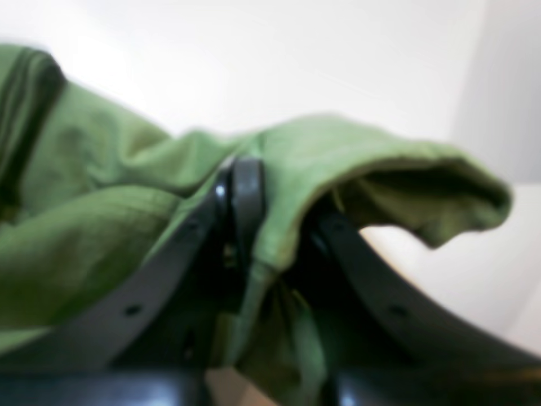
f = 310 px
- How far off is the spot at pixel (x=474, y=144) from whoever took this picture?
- 27.5 centimetres
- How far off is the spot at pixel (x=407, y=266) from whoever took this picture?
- 23.0 centimetres
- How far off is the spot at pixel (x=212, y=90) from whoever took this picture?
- 21.2 centimetres
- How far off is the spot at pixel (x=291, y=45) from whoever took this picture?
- 23.8 centimetres
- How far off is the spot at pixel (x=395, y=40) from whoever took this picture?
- 27.1 centimetres
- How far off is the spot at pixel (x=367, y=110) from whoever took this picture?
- 24.7 centimetres
